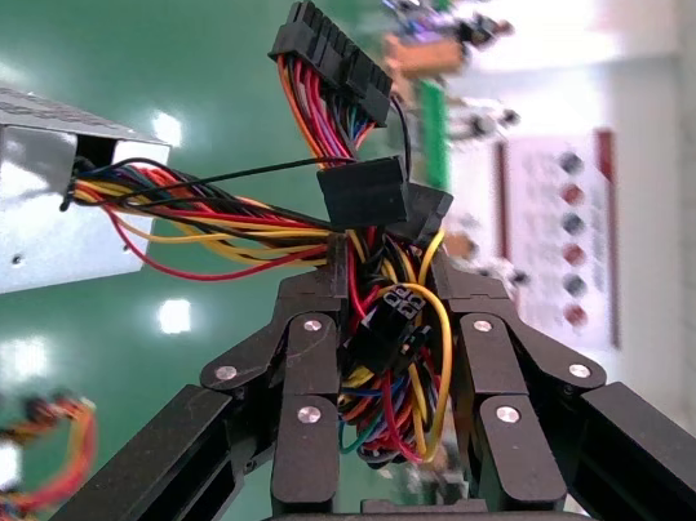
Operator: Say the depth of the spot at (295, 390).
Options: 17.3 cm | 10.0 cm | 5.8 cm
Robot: 10.0 cm
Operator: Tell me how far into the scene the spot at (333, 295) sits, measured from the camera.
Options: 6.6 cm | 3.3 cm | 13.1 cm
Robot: 13.1 cm
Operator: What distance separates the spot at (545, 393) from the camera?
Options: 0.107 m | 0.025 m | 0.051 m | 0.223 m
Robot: 0.107 m
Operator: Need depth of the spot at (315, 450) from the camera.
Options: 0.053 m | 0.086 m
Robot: 0.086 m
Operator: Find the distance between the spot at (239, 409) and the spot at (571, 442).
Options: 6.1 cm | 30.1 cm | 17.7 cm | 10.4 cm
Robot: 6.1 cm
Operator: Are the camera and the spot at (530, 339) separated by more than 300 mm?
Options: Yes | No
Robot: No
